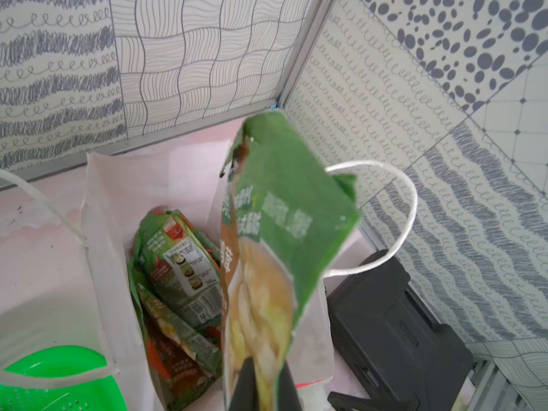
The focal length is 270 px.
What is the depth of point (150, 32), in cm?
39.5
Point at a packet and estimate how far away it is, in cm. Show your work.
Location: (169, 252)
Opposite edges: (160, 297), (213, 252)
Span in pixels = √((213 − 160)² + (297 − 252)²) = 70 px
Real span ≈ 8.9 cm
Distance = focal length × real span / span in pixels = 270 × 8.9 / 70 = 34.3 cm
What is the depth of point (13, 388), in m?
0.260
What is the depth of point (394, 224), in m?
0.617
